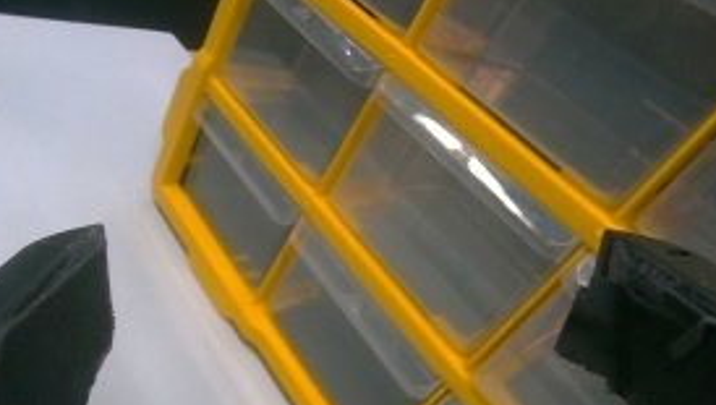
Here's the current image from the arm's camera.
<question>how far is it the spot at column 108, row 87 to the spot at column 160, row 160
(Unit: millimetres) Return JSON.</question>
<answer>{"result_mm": 160}</answer>
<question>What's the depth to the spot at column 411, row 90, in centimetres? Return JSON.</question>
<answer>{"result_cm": 27.2}</answer>
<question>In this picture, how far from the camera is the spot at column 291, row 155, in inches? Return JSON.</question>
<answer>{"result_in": 13.2}</answer>
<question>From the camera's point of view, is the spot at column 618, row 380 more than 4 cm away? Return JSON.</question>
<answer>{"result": true}</answer>
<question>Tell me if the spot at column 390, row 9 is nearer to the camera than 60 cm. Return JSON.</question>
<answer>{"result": true}</answer>
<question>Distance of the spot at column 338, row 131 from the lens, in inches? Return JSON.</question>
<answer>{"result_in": 12.2}</answer>
